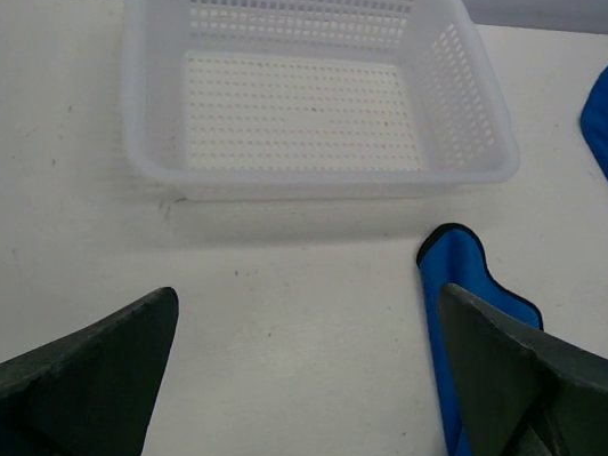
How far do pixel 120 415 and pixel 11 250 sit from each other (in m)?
0.340

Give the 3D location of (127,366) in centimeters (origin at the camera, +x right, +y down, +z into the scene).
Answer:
(-4.3, 3.4, 11.3)

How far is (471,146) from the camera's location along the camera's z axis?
0.447 meters

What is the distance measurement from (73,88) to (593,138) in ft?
2.109

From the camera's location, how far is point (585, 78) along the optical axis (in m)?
0.640

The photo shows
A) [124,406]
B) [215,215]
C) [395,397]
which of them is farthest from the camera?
[215,215]

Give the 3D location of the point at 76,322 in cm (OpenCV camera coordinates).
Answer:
(-18.3, 7.7, 37.2)

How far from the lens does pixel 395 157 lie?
19.73 inches

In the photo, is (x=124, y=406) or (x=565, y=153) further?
(x=565, y=153)

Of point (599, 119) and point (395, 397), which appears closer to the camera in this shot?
point (395, 397)

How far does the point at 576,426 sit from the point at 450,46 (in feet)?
1.615

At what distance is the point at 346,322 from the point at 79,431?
0.337 metres

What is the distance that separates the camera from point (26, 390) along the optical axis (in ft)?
0.250

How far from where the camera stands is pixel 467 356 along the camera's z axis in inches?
4.61

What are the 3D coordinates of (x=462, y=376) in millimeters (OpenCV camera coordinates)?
(44, 41, 121)

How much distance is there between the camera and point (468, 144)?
45.0 centimetres

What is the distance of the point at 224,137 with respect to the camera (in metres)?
0.466

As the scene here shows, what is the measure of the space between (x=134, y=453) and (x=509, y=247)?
460 millimetres

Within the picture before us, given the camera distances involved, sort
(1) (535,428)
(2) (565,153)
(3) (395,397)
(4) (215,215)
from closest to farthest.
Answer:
(1) (535,428) → (3) (395,397) → (4) (215,215) → (2) (565,153)

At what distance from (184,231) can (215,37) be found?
229 mm

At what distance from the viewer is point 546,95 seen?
0.604 metres

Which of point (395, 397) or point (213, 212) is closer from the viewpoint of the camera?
point (395, 397)

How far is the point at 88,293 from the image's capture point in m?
0.382
